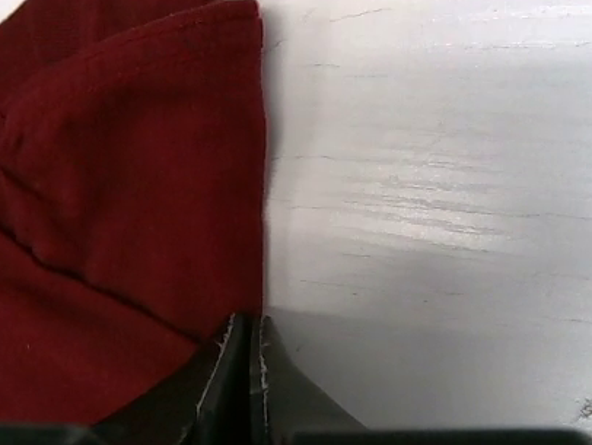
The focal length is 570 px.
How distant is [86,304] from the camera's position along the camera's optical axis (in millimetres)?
161

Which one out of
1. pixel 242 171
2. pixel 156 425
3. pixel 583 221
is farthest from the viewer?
pixel 242 171

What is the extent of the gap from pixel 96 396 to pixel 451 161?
4.50 inches

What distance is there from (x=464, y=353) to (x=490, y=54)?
0.067 meters

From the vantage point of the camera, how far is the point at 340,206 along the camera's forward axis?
0.142m

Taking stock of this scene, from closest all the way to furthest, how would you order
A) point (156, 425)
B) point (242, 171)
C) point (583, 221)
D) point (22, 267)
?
1. point (156, 425)
2. point (583, 221)
3. point (242, 171)
4. point (22, 267)

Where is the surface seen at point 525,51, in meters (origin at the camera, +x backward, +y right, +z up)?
(-0.126, 0.049, 0.036)

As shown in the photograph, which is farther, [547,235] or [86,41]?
[86,41]

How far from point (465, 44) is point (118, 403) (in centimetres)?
12.8

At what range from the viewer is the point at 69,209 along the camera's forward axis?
160 millimetres

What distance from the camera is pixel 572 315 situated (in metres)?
0.124

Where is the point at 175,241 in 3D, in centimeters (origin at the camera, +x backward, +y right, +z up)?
(-15.2, -3.2, -0.5)

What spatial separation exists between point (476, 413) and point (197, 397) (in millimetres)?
74

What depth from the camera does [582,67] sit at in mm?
122

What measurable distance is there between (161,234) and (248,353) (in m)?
0.052

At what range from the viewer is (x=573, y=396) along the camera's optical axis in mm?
124

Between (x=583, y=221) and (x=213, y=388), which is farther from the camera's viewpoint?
(x=583, y=221)

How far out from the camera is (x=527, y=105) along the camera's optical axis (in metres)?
0.126

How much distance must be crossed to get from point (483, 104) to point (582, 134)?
2.1 centimetres

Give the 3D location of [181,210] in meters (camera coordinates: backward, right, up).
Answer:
(-0.151, -0.030, 0.003)

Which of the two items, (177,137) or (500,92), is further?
(177,137)

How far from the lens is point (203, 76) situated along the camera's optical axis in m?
0.145

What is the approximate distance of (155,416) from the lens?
7.9cm
